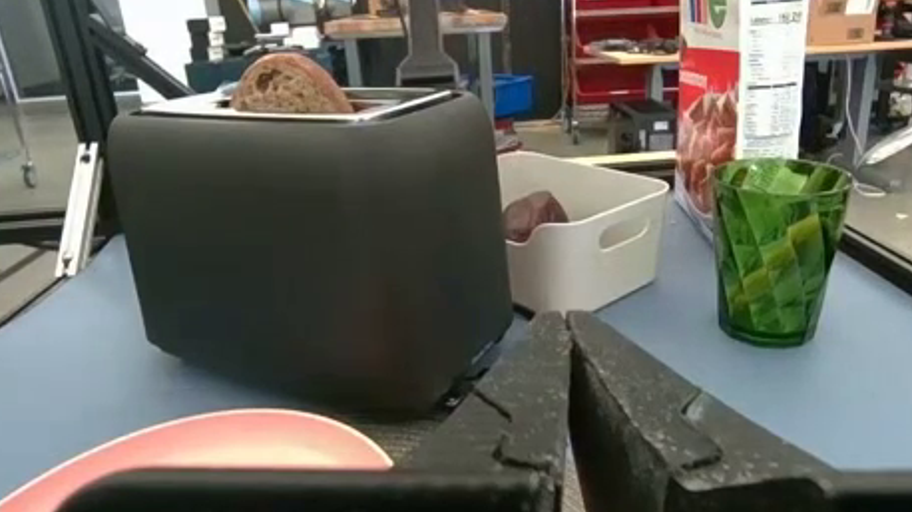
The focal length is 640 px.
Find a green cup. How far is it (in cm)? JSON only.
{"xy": [781, 198], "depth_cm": 38.8}
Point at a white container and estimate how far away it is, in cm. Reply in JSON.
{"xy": [582, 263], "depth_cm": 45.9}
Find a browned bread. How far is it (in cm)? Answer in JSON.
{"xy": [285, 82], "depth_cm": 35.5}
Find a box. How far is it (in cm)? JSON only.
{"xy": [843, 10], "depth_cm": 296.3}
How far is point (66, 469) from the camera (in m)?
0.294
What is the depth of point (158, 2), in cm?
486.0
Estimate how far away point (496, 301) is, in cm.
40.5
